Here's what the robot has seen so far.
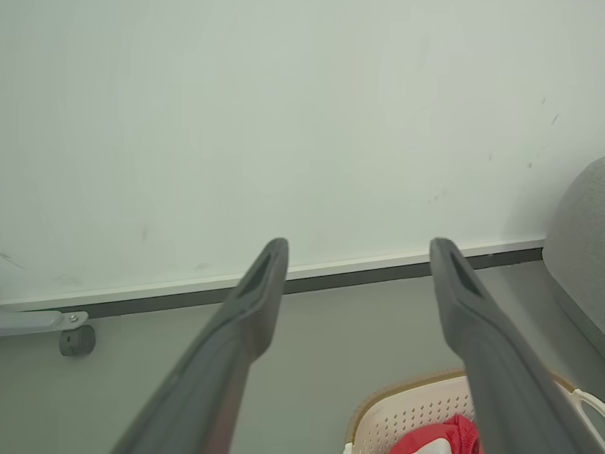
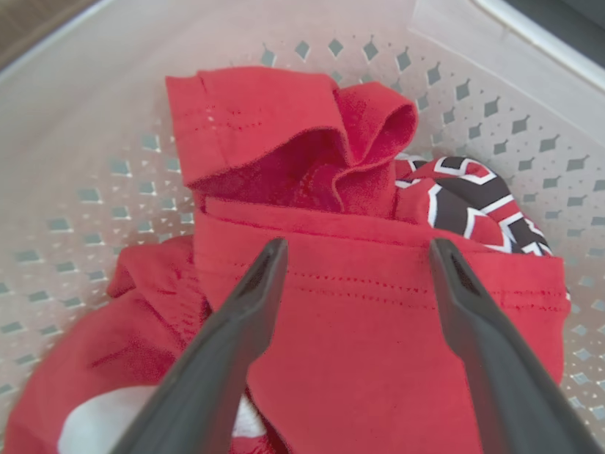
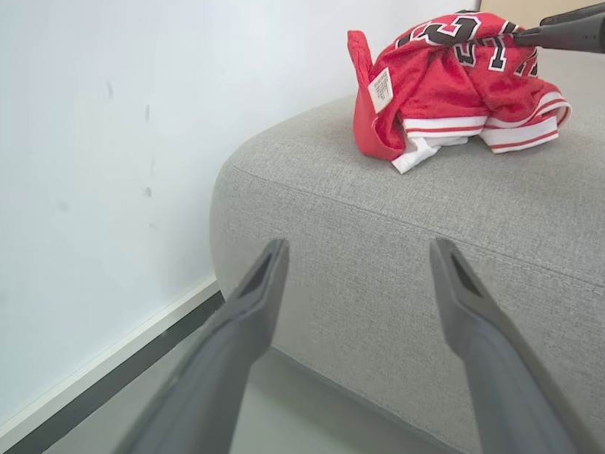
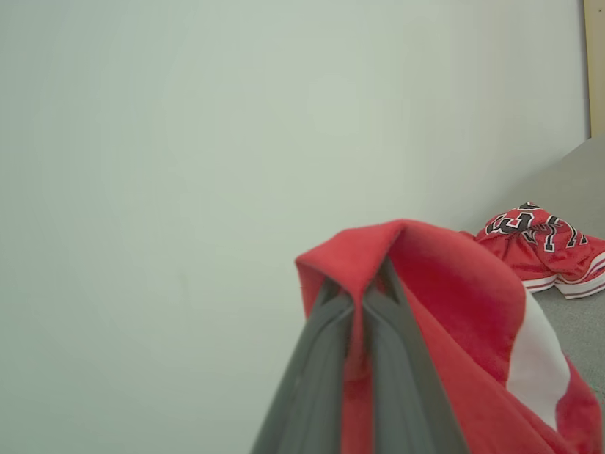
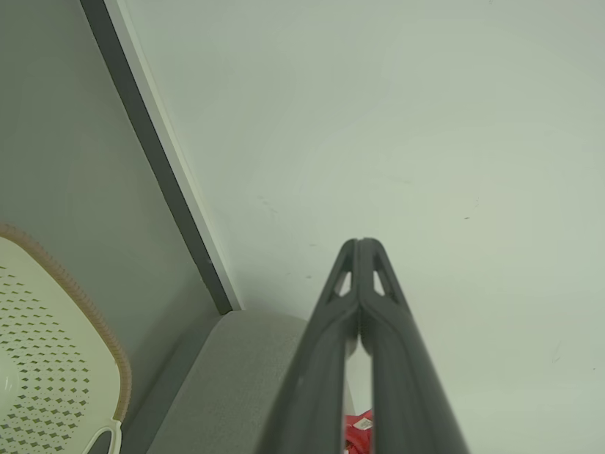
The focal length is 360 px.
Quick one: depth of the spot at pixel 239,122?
23.3 inches

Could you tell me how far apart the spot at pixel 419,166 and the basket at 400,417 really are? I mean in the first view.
16.7 inches

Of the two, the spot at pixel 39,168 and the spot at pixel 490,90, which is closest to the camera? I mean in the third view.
the spot at pixel 490,90

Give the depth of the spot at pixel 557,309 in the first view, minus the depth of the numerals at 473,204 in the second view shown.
19.9 inches

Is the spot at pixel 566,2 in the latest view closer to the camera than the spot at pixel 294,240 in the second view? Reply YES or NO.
NO

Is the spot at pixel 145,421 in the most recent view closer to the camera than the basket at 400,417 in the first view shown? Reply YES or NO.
NO

